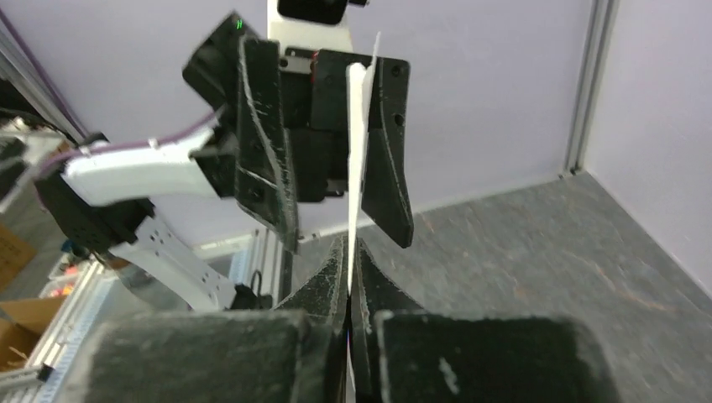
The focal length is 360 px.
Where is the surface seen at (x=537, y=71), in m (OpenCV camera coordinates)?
(0.364, -0.260, 0.715)

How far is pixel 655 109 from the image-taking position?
0.600 m

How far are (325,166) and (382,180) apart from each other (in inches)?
1.93

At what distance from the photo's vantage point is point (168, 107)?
2.305ft

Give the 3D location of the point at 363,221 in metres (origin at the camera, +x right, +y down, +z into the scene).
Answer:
(0.023, 0.046, 0.883)

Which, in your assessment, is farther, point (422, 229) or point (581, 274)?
point (422, 229)

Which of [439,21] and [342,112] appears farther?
[439,21]

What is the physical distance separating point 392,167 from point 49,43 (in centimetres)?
72.4

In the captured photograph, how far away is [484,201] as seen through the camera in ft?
2.722

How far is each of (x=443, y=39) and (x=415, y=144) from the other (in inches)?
8.88

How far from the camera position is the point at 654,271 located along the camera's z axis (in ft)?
2.020

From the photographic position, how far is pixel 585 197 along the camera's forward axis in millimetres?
766

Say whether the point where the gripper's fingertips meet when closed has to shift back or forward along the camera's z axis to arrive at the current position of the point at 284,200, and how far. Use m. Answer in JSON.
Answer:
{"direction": "forward", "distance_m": 0.028}

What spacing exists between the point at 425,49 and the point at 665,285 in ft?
1.890

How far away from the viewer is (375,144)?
221 mm

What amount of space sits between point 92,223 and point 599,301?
757 millimetres

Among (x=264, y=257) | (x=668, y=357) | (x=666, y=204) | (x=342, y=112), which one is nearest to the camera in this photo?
(x=342, y=112)

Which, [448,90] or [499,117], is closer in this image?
[448,90]

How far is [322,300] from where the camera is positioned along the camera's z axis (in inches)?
3.30

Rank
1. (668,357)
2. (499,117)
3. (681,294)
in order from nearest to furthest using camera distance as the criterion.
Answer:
(668,357)
(681,294)
(499,117)

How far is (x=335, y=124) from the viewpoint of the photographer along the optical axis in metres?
0.239

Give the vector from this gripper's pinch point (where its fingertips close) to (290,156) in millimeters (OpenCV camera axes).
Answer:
(-32, -42, 42)

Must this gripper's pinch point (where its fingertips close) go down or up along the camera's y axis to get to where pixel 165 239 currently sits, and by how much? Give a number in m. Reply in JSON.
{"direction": "down", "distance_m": 0.036}

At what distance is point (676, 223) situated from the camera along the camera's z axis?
23.97 inches

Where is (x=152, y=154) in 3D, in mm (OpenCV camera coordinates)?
(-209, -49, 371)

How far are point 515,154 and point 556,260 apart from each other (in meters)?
0.279

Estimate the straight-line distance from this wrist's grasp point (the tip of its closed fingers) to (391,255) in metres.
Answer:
0.645
